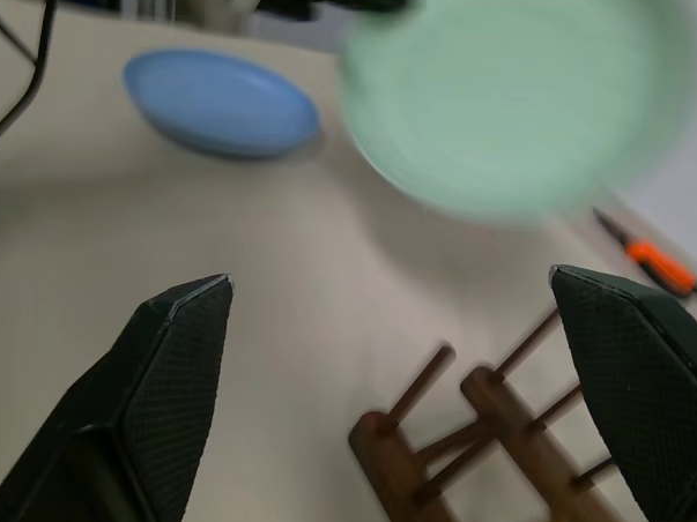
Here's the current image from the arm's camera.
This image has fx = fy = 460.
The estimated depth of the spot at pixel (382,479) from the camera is 23.5 cm.
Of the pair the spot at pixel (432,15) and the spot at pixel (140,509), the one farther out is the spot at pixel (432,15).
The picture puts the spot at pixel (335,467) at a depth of 24.6 cm.
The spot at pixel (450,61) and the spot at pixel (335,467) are 26.3 cm apart.
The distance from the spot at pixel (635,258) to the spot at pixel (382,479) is 47.3 cm.
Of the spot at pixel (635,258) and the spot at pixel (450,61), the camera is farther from the spot at pixel (635,258).
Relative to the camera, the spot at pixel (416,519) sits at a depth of 22.2 cm.
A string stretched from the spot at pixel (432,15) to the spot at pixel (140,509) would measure 32.2 cm.
